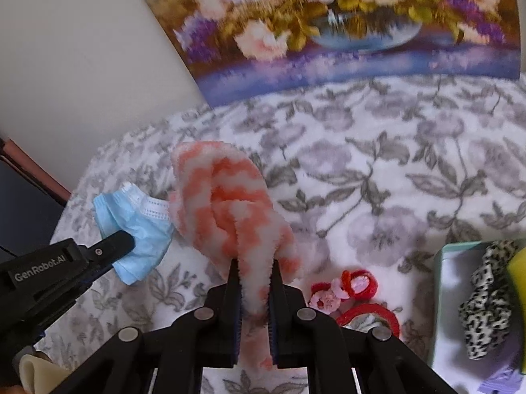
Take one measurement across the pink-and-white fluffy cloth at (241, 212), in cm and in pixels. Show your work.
Physical size ≈ 5.0 cm
Edges: (198, 249), (267, 191)
Apparent size = √((267 − 198)² + (249 − 191)²) = 90 px
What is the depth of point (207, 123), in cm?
43.1
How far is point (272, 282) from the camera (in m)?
0.099
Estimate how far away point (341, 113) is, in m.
0.299
